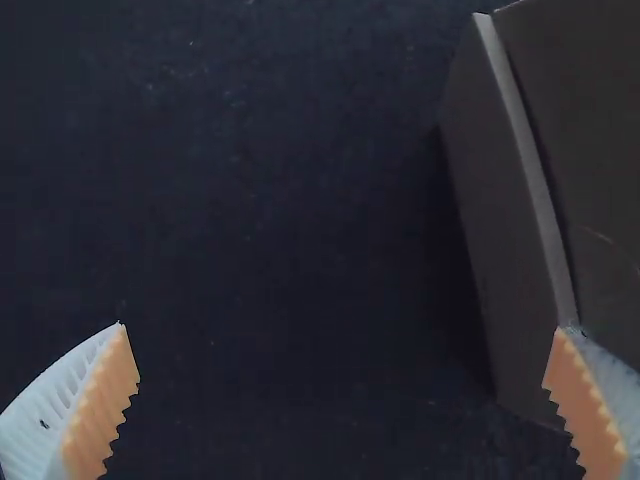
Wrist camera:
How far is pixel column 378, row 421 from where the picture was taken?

21.5 cm.

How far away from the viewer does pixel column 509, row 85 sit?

14.3 cm.

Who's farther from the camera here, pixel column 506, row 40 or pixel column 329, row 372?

Pixel column 329, row 372.

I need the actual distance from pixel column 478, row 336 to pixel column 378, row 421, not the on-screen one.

5.4 cm.

